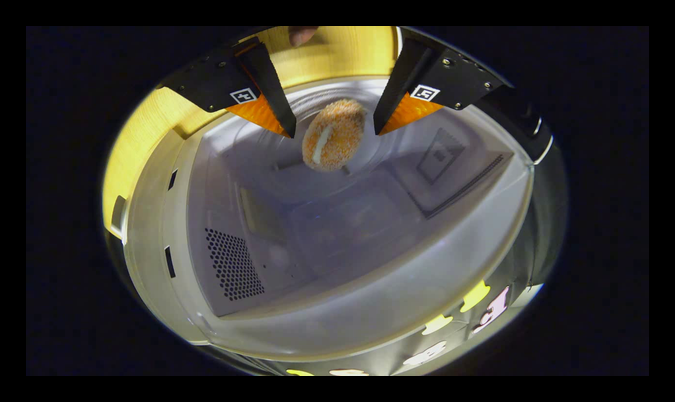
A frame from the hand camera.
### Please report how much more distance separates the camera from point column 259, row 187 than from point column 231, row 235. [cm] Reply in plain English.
Seen from the camera, point column 259, row 187 lies further off than point column 231, row 235 by about 10.2 cm.

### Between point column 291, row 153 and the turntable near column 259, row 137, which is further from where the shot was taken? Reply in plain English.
Comparing the turntable near column 259, row 137 with point column 291, row 153, the object at greater depth is point column 291, row 153.

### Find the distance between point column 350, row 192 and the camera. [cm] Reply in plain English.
The distance from the camera to point column 350, row 192 is 32.1 cm.

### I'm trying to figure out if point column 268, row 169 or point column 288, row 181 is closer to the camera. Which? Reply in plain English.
Between point column 268, row 169 and point column 288, row 181, the one more in the foreground is point column 268, row 169.

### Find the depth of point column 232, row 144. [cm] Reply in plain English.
The z-distance from the camera to point column 232, row 144 is 13.5 cm.

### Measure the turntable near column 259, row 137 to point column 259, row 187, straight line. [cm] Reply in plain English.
Measured in 3D, the distance from the turntable near column 259, row 137 to point column 259, row 187 is 8.9 cm.

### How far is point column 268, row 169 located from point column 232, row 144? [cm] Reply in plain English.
Between point column 268, row 169 and point column 232, row 144, the distance is 6.8 cm.

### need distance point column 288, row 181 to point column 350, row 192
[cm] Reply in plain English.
The distance separating point column 288, row 181 and point column 350, row 192 is roughly 13.7 cm.

